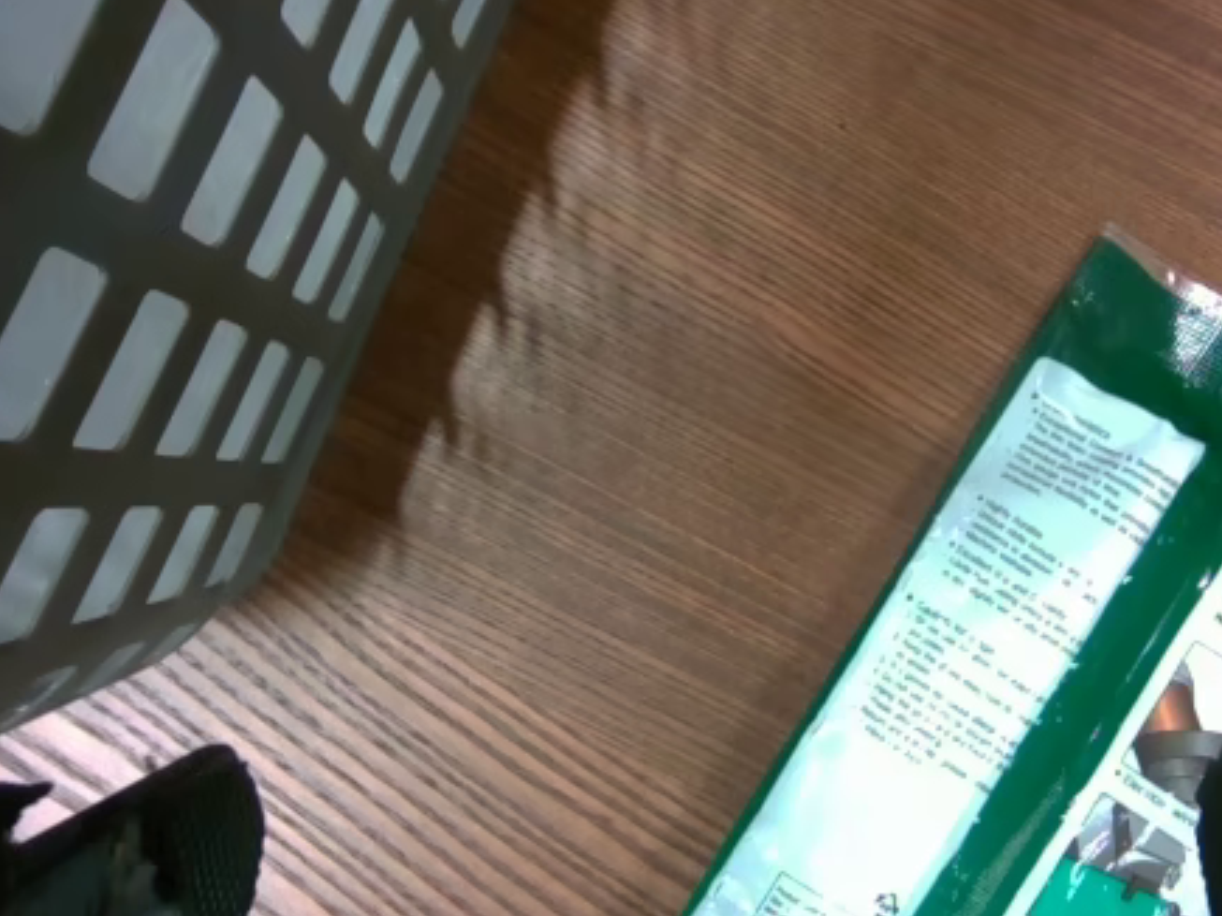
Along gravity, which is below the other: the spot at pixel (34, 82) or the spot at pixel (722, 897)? The spot at pixel (722, 897)
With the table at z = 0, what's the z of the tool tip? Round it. 6 in
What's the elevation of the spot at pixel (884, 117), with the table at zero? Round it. 0 in
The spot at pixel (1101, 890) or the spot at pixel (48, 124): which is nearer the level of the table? The spot at pixel (1101, 890)
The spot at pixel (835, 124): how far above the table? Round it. 0 in
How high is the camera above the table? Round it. 10 in
